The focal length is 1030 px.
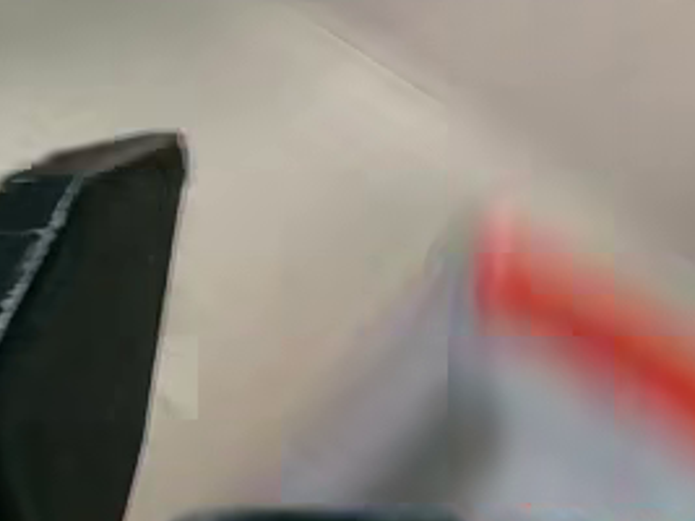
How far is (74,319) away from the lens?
7.4 cm

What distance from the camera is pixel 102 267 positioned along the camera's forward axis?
0.262 ft

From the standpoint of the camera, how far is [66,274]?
72 millimetres

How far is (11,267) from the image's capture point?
7.1cm

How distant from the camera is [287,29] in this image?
34.8 centimetres

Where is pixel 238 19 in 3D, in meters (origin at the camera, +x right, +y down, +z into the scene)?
(-0.037, -0.083, 0.351)

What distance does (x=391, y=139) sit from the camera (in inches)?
12.63

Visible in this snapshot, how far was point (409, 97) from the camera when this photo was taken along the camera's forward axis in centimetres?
33.0

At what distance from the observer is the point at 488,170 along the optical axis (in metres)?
0.313

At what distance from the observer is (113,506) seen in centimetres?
8.2
